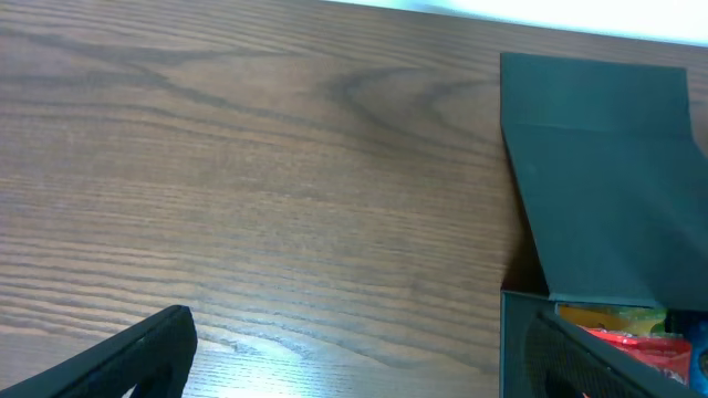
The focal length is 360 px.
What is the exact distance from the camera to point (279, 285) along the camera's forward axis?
0.326 m

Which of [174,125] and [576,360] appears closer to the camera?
[576,360]

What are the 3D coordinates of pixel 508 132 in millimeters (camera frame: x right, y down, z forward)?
(149, -67, 356)

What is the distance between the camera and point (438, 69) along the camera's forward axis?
0.368 metres

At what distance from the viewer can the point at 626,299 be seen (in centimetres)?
25.2

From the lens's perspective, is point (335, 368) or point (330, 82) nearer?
point (335, 368)

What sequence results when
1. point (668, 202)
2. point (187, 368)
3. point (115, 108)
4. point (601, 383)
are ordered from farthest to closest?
point (115, 108), point (668, 202), point (187, 368), point (601, 383)

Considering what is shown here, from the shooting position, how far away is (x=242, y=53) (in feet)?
1.183

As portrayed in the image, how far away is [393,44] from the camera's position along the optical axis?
37.0 cm

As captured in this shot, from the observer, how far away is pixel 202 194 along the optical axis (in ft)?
1.101

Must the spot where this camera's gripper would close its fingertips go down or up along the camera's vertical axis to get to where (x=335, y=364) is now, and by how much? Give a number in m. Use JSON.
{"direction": "down", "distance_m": 0.112}

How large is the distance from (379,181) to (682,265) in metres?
0.249

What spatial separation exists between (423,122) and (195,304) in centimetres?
27.4

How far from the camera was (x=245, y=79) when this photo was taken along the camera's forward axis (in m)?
0.356

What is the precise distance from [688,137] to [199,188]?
0.495m

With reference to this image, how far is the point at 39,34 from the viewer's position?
35.4 centimetres

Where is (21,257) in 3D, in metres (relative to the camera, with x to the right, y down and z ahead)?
(-0.302, 0.051, 0.319)

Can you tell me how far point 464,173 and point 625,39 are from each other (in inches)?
9.48

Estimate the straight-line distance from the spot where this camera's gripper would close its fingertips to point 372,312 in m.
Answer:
0.241

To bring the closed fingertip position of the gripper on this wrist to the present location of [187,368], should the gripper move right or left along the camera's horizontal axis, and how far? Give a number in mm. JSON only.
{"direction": "left", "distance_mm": 44}

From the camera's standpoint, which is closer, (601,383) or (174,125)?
(601,383)

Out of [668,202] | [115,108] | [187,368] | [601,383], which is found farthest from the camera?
[115,108]

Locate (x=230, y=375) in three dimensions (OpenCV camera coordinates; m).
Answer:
(-0.111, 0.153, 0.312)

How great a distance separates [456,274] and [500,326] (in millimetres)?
62

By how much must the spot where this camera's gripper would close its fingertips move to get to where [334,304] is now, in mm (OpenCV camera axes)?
(-20, 61, 230)

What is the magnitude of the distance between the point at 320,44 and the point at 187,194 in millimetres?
198

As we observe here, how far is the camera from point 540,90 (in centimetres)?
37.0
